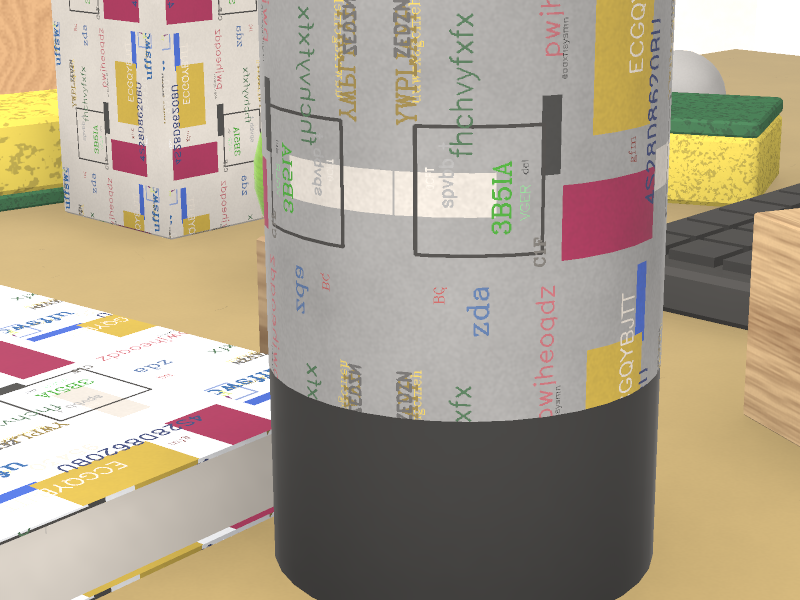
[INFO] the surface at <774, 465> depth: 0.365 m
[INFO] the surface at <650, 443> depth: 0.305 m
[INFO] the surface at <11, 492> depth: 0.303 m
